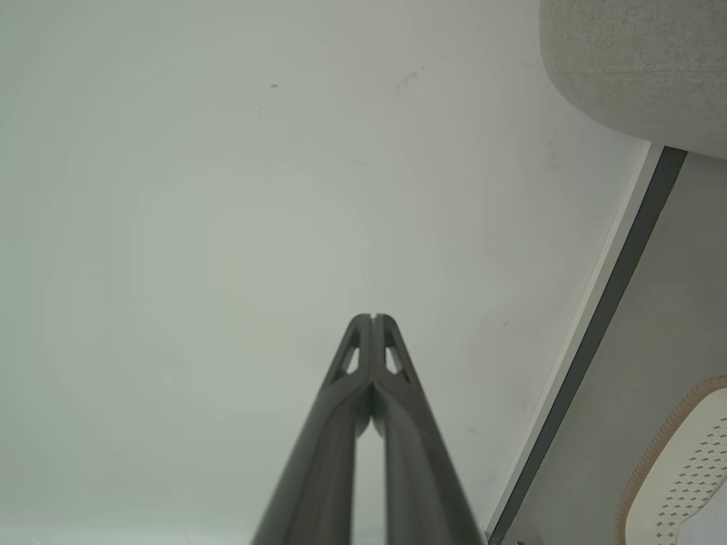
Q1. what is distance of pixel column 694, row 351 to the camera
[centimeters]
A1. 49.0 cm

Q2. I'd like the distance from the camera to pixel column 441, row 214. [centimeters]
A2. 56.8 cm

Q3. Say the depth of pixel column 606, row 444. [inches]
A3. 25.0 in

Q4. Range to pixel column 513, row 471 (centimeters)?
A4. 82.7 cm

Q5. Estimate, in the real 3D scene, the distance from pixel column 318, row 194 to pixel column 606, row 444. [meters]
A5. 0.680 m

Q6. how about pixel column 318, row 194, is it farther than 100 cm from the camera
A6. nope

